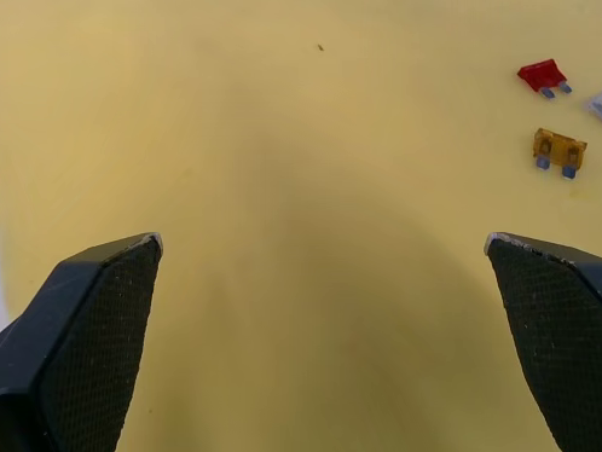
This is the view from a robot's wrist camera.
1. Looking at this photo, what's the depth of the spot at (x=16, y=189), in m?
0.169
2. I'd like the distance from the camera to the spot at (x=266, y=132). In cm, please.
18.4
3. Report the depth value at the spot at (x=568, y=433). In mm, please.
77
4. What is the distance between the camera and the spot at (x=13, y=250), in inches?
6.1
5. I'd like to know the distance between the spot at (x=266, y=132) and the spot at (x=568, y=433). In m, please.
0.138
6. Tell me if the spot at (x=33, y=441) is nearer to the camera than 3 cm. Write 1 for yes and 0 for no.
0
